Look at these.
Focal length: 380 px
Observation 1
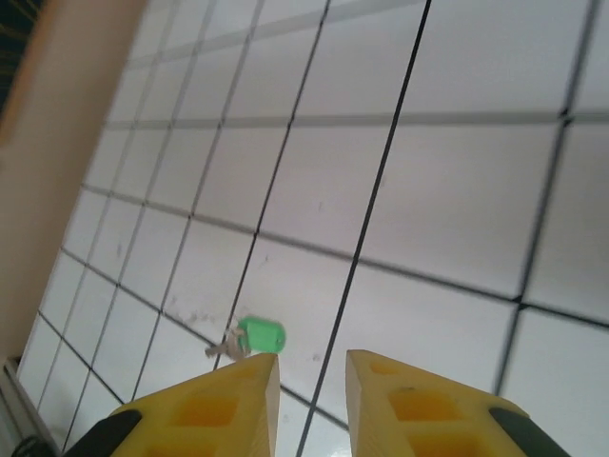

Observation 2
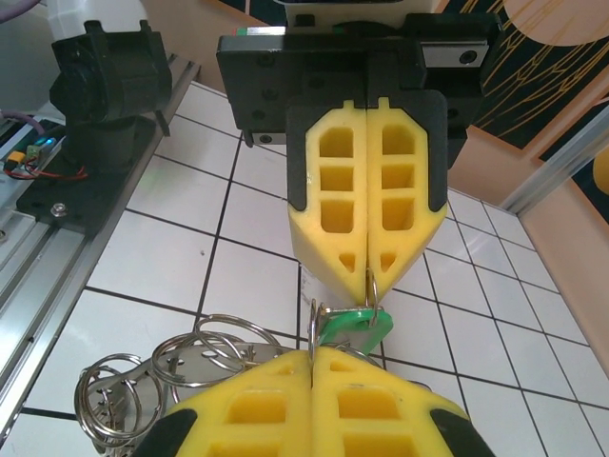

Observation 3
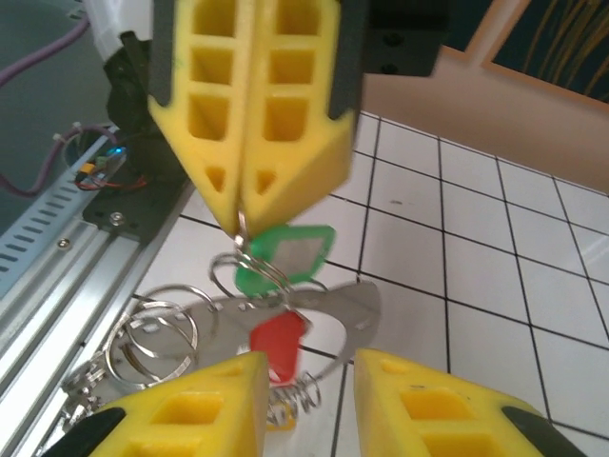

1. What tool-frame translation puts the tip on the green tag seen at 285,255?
left: 7 mm, up: 19 mm and forward: 24 mm
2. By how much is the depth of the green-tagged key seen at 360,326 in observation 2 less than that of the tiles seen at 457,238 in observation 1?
108 mm
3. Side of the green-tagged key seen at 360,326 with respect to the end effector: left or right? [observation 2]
right
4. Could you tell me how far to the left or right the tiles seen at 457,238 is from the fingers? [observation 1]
right: 85 mm
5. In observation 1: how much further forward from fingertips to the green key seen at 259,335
151 mm
